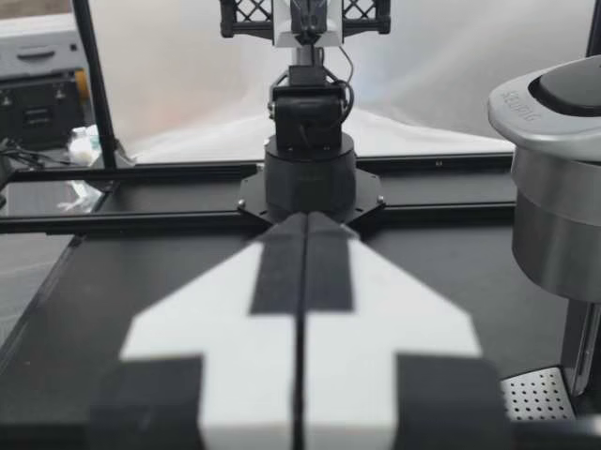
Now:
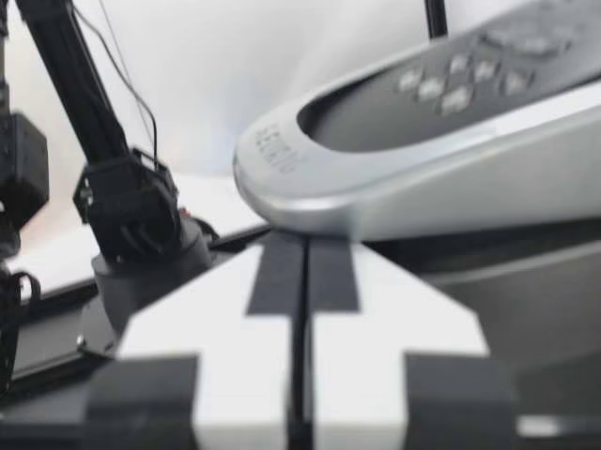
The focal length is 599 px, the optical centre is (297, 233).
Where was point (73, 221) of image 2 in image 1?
[235, 111]
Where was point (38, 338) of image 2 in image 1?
[200, 195]
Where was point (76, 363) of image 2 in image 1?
[235, 218]
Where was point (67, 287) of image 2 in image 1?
[225, 162]
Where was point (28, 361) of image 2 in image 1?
[194, 209]
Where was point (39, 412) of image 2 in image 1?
[204, 245]
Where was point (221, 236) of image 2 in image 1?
[359, 156]
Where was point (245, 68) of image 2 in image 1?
[416, 14]
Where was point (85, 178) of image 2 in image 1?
[287, 76]
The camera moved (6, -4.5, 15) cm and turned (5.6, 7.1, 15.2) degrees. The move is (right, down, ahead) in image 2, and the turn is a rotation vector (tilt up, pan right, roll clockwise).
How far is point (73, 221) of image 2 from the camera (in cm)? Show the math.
Match in image 1: (235, 111)
Lens distortion: small
Corrected for the turn = (235, 111) rotated by (-5.6, -7.1, -15.2) degrees = (138, 199)
Disparity in x = 138 − 73 = 65 px
Pixels from centre = 138 − 297 = -159 px
Depth = (focal length × move right − pixels from centre × move ahead) / disparity = (599 × 6 − (-159) × 15) / 65 = (3594 − (-2385)) / 65 = 5979 / 65 = 92.0 cm
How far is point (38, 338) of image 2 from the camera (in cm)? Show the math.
Match in image 1: (200, 195)
Lens distortion: small
Corrected for the turn = (200, 195) rotated by (-5.6, -7.1, -15.2) degrees = (124, 290)
Disparity in x = 124 − 38 = 86 px
Pixels from centre = 124 − 297 = -173 px
Depth = (focal length × move right − pixels from centre × move ahead) / disparity = (599 × 6 − (-173) × 15) / 86 = (3594 − (-2595)) / 86 = 6189 / 86 = 72.0 cm
